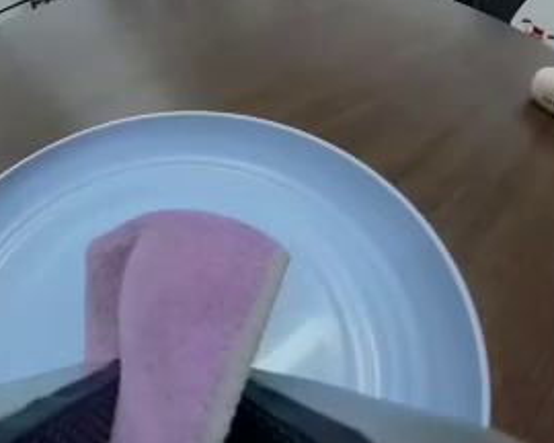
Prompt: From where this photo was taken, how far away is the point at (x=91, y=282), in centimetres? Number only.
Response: 10.5

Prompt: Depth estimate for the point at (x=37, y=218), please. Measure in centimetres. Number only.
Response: 14.0

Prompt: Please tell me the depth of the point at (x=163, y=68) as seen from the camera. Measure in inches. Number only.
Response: 10.8

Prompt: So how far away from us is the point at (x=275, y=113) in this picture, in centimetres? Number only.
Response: 23.5

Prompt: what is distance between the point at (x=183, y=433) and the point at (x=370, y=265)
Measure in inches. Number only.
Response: 4.1

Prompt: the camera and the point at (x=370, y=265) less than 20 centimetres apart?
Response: yes

